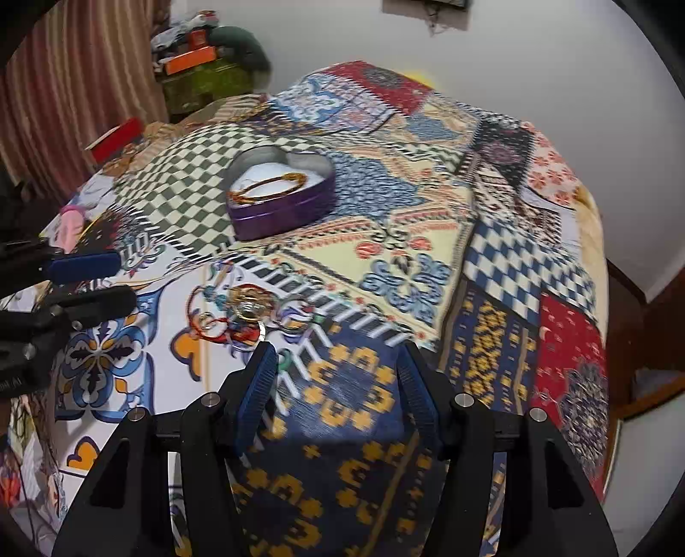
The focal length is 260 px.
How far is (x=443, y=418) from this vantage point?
6.9cm

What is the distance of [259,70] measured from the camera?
1247 mm

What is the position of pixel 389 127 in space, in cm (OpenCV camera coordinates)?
(11.0, -30.6, 44.9)

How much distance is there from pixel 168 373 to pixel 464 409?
0.130 meters

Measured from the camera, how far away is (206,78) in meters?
1.019

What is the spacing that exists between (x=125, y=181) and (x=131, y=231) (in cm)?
61.1

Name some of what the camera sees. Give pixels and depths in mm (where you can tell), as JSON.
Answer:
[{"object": "curtain", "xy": [64, 85]}, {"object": "purple heart-shaped tin", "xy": [278, 214], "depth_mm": 195}, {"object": "gold bangle", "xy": [267, 187]}]

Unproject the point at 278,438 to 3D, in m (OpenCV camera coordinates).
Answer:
(-0.023, 0.066, 0.098)

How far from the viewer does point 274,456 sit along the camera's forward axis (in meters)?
0.091

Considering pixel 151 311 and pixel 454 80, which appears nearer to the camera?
pixel 151 311

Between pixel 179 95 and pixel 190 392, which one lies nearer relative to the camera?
pixel 190 392

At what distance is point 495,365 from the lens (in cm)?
14.9

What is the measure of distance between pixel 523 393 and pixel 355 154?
276 mm

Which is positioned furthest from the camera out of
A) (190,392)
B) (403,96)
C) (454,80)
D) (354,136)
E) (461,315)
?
(454,80)

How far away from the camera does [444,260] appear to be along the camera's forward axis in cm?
17.3

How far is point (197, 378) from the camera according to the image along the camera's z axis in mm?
110

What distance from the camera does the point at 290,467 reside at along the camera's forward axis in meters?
0.089

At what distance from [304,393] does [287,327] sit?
0.037 metres
